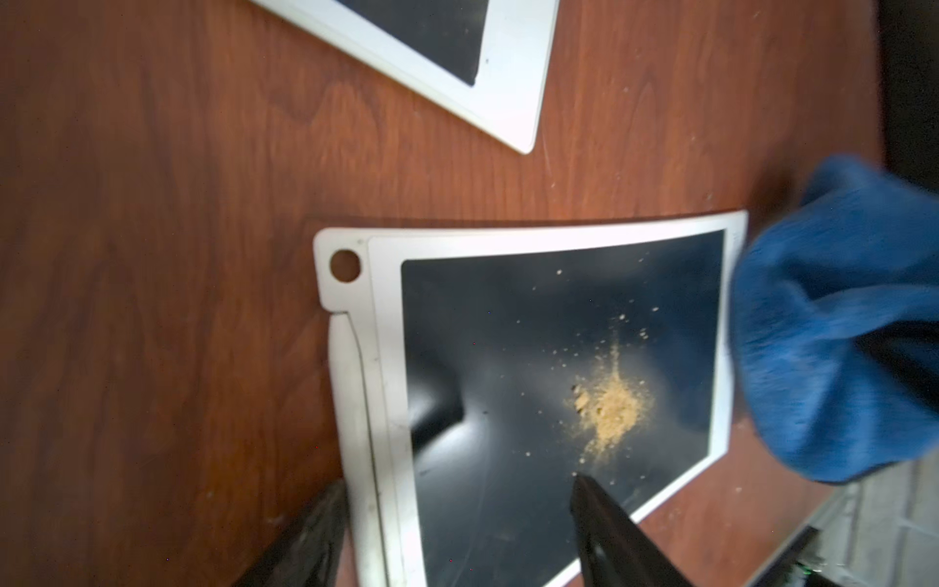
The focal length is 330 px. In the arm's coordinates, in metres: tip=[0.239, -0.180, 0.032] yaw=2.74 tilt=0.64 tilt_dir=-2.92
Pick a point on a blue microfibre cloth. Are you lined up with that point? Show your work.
Blue microfibre cloth: pixel (836, 278)
Spot straight below the gripper: (436, 460)
Gap right in the picture ≈ 0.229 m
Gap up in the picture ≈ 0.053 m
Picture right, in the arm's axes = (cos(yaw), sin(yaw)) = (cos(2.74), sin(2.74)) = (-0.920, 0.391)
Picture up, in the arm's axes = (-sin(yaw), cos(yaw)) = (-0.391, -0.920)
Move = gap right × picture right + gap up × picture up = 0.229 × (-0.920, 0.391) + 0.053 × (-0.391, -0.920) = (-0.231, 0.041) m
Target = tip + move = (0.239, -0.180) + (-0.231, 0.041) = (0.008, -0.139) m
Length of the move = √((-0.231)² + 0.041²) = 0.235 m
Lined up (within 0.02 m)? 0.235 ≥ 0.02, so no
